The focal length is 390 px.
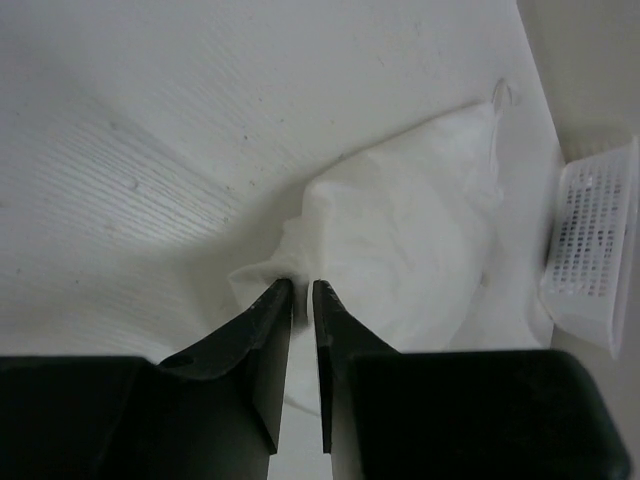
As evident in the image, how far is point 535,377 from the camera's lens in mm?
32

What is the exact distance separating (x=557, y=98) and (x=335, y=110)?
1.842 feet

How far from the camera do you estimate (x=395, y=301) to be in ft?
1.022

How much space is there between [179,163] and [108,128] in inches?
1.31

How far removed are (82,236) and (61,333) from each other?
0.039m

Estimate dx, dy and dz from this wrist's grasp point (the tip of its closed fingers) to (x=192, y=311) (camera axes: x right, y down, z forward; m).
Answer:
(-0.055, 0.016, 0.044)

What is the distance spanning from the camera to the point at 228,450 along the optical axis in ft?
0.208

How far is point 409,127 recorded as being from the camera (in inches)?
12.80

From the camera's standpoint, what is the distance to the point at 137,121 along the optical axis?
0.550 ft

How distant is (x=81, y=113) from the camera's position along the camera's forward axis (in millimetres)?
152

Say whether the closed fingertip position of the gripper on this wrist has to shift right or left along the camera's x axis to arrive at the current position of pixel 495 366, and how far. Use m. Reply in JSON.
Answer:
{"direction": "right", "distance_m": 0.020}

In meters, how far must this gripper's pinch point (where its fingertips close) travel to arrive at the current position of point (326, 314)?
0.046

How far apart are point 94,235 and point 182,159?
0.172ft

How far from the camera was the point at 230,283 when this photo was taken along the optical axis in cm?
20.8

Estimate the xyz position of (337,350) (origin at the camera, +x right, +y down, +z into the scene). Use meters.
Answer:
(0.005, 0.022, 0.081)

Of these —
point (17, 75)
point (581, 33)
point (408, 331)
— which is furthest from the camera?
point (581, 33)

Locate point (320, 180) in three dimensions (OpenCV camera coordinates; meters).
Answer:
(0.005, -0.041, 0.248)

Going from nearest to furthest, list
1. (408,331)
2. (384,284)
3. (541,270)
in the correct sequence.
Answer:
(384,284) < (408,331) < (541,270)

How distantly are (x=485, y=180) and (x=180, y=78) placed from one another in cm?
36.0

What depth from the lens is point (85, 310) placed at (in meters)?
0.158

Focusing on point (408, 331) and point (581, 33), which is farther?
point (581, 33)

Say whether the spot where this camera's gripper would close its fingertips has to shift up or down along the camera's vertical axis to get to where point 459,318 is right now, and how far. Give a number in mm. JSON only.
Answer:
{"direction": "down", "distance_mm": 61}

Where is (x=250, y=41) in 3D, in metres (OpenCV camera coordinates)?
(-0.033, -0.109, 0.206)

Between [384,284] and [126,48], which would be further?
[384,284]

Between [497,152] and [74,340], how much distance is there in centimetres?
47.6

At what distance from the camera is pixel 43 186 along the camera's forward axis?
14.5 centimetres
